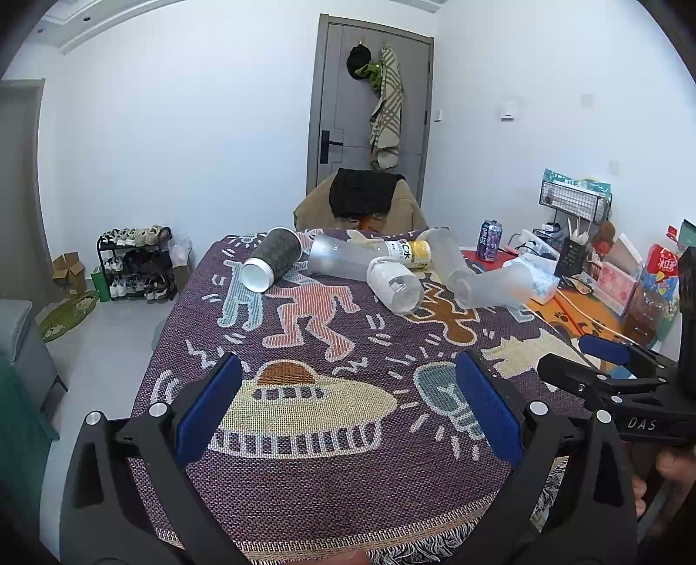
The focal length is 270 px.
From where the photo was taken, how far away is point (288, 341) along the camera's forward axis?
1.169ft

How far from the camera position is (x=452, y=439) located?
0.748ft

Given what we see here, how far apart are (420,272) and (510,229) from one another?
0.89m

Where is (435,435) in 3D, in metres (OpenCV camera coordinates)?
(0.092, 0.164, 0.234)

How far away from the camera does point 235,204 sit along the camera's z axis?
1.73 metres

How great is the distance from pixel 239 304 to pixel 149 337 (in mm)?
1403

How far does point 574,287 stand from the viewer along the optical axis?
1.962 feet

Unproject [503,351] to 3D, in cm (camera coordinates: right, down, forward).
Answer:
(23.8, 11.2, 35.0)

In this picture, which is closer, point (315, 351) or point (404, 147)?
point (315, 351)

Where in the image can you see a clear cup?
(395, 285)

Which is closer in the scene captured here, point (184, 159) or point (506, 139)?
point (506, 139)

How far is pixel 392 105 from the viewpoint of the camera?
1517 mm

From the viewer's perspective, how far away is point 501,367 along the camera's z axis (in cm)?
32.0

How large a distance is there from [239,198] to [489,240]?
162.5 centimetres

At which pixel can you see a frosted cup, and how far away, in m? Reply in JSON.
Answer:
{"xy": [337, 258], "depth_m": 0.509}

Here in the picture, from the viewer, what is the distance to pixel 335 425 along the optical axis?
0.24 m

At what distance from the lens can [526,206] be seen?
40.45 inches

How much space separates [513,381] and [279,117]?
186.9 cm

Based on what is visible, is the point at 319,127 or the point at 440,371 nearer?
the point at 440,371
